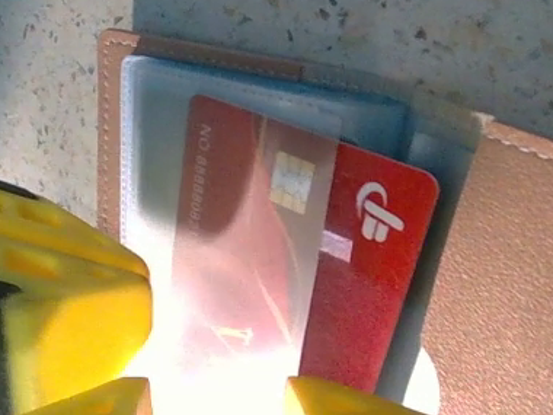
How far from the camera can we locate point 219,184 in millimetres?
123

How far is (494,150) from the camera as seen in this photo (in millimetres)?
106

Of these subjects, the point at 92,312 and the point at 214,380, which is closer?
the point at 92,312

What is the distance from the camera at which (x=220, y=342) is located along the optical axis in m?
0.138

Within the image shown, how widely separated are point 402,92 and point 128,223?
2.95 inches

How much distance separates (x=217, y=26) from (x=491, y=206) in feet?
0.229

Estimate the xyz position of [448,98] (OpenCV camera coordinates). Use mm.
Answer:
(31, -20, 107)

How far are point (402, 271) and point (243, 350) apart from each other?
0.151 feet

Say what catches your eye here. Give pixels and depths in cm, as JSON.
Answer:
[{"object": "white emblem", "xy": [377, 207], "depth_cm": 10.5}, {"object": "gold chip", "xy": [293, 181], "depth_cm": 11.3}]

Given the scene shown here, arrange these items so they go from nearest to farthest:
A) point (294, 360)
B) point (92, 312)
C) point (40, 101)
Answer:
point (92, 312), point (294, 360), point (40, 101)

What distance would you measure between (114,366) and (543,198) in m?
0.086

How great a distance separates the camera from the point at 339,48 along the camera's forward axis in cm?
11.6

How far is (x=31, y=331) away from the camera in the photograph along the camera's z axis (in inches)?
3.53

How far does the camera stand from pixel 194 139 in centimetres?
12.3

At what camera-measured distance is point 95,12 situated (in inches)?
5.87

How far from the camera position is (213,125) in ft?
0.391

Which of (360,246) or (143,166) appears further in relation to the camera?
(143,166)

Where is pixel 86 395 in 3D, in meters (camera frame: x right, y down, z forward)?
(-0.028, 0.027, 0.080)
